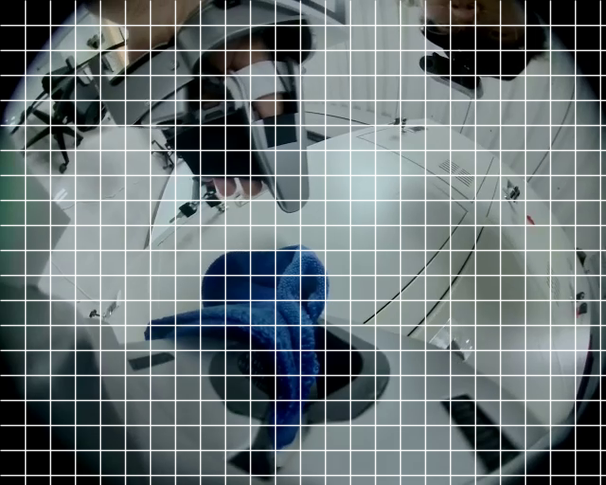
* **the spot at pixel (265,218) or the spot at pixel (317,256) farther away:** spot at pixel (265,218)
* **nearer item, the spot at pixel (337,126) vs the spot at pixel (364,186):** spot at pixel (364,186)
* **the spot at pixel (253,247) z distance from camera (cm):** 15.6
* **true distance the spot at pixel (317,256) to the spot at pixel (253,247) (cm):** 7.3
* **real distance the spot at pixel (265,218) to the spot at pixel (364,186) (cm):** 13.8
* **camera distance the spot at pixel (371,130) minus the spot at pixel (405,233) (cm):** 14.9
